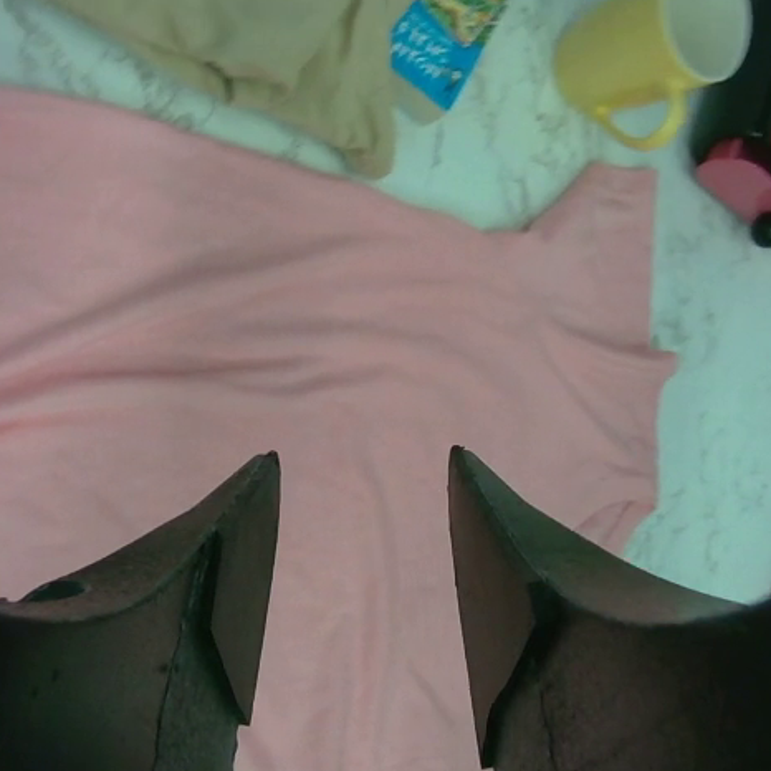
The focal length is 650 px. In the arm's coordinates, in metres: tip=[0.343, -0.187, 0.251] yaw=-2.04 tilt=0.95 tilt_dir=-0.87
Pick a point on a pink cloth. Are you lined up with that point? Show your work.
Pink cloth: pixel (96, 306)
Spot straight below the gripper: (161, 411)
Error right in the picture ≈ -0.033 m
Error up in the picture ≈ 0.056 m
Picture right, in the arm's axes = (cos(yaw), sin(yaw)) = (cos(-2.04), sin(-2.04)) = (-0.452, -0.892)
Picture up, in the arm's axes = (-sin(yaw), cos(yaw)) = (0.892, -0.452)
Move = error right × picture right + error up × picture up = -0.033 × (-0.452, -0.892) + 0.056 × (0.892, -0.452) = (0.065, 0.004) m
Target = tip + move = (0.343, -0.187) + (0.065, 0.004) = (0.408, -0.183) m
Distance to move = √(0.065² + 0.004²) = 0.065 m
Lined up (within 0.02 m)? 0.065 ≥ 0.02, so no
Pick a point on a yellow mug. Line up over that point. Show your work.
Yellow mug: pixel (651, 45)
Spot straight below the gripper: (161, 411)
Error right in the picture ≈ 0.269 m
Error up in the picture ≈ 0.215 m
Picture right, in the arm's axes = (cos(yaw), sin(yaw)) = (cos(-2.04), sin(-2.04)) = (-0.452, -0.892)
Picture up, in the arm's axes = (-sin(yaw), cos(yaw)) = (0.892, -0.452)
Move = error right × picture right + error up × picture up = 0.269 × (-0.452, -0.892) + 0.215 × (0.892, -0.452) = (0.070, -0.337) m
Target = tip + move = (0.343, -0.187) + (0.070, -0.337) = (0.413, -0.524) m
Distance to move = √(0.070² + (-0.337)²) = 0.344 m
Already lined up (within 0.02 m)? 0.344 ≥ 0.02, so no
